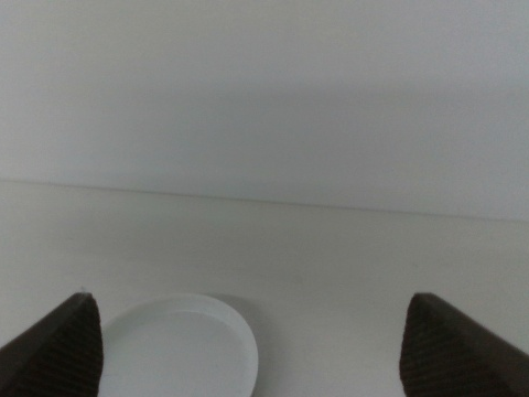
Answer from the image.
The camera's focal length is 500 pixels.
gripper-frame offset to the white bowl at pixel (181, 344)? From the current fingertip position, the white bowl at pixel (181, 344) is reached by moving 54 millimeters to the left, 251 millimeters down and 332 millimeters forward.
